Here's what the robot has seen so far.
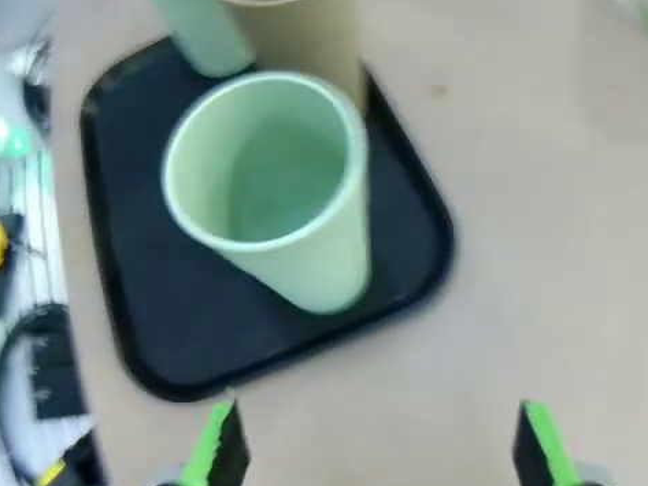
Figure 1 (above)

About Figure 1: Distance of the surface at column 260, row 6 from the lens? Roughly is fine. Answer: 0.25 m
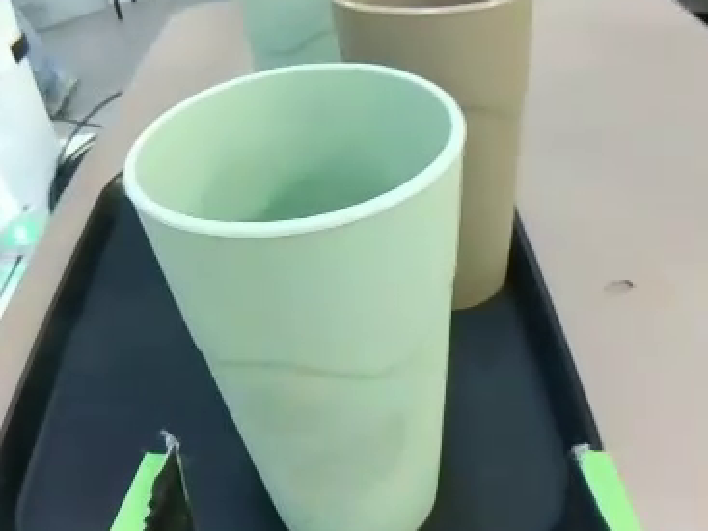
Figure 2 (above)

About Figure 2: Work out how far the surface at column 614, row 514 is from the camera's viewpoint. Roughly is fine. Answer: 0.11 m
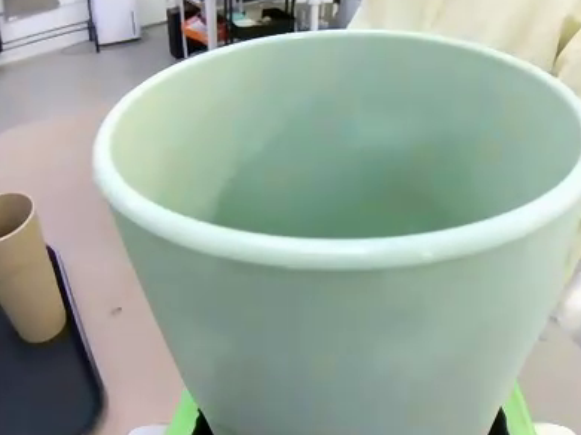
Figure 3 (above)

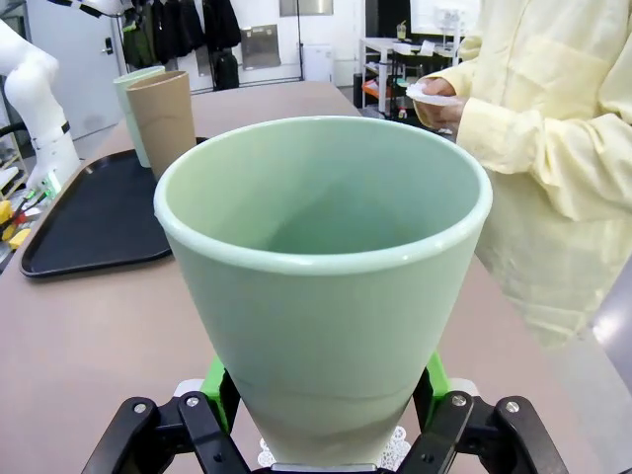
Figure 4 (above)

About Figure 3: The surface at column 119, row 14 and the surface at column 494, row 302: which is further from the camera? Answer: the surface at column 119, row 14
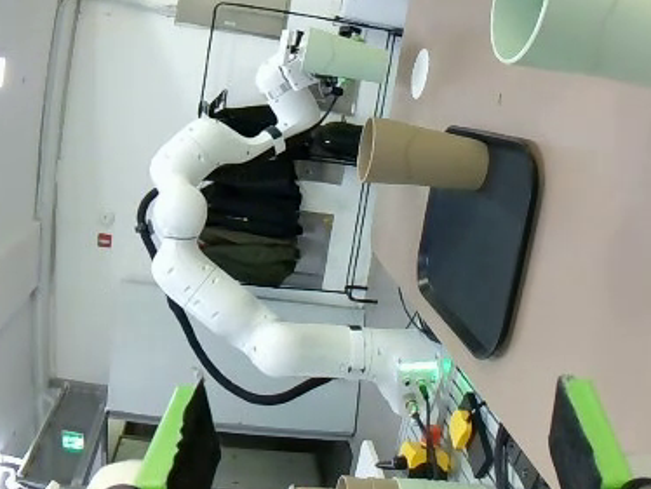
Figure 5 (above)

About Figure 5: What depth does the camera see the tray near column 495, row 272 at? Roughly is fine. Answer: 0.73 m
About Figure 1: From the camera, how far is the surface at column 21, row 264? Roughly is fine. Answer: 0.58 m
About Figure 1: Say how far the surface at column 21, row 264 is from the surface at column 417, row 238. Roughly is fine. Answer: 0.53 m
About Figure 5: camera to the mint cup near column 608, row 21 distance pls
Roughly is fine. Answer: 0.35 m
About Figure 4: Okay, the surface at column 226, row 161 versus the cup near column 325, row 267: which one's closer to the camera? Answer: the cup near column 325, row 267
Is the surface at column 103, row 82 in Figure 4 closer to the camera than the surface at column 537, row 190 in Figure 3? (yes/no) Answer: no
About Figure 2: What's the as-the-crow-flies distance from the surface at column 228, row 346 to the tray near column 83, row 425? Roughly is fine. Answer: 0.18 m
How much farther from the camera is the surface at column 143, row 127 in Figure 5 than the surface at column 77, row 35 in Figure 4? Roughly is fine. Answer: 1.57 m
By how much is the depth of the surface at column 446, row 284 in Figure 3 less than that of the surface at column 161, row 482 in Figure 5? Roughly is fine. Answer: 0.05 m
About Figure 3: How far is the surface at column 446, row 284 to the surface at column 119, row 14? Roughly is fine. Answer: 4.19 m
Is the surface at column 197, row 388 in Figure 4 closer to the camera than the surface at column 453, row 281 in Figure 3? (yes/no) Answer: no
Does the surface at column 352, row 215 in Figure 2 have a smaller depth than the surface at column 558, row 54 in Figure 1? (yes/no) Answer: yes
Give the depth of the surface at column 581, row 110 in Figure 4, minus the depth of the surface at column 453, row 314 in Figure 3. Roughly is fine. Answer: 0.29 m
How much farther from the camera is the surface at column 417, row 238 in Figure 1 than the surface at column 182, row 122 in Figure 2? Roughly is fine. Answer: 0.15 m
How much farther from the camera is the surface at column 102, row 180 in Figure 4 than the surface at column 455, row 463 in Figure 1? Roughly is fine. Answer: 0.23 m
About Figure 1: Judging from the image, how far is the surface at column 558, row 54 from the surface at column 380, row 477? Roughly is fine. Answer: 0.38 m
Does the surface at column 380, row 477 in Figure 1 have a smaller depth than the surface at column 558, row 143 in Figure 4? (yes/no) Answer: yes
